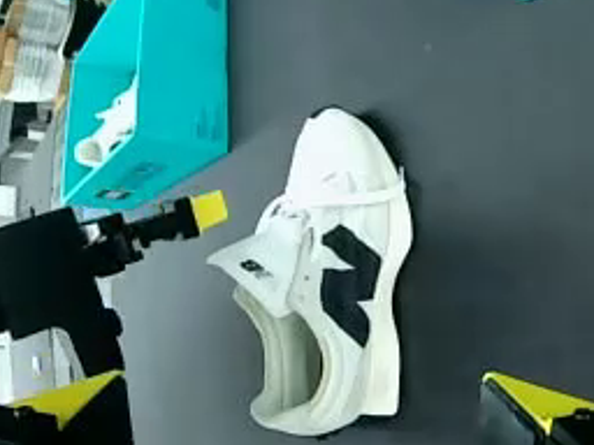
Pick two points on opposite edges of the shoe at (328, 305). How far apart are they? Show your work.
True size ≈ 22.6 cm
Edges: (291, 165), (358, 415)
Size in the image = √((358 - 291)² + (415 - 165)²) = 259 px
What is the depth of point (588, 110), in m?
0.304
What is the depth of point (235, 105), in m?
0.646
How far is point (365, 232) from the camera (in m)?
0.406
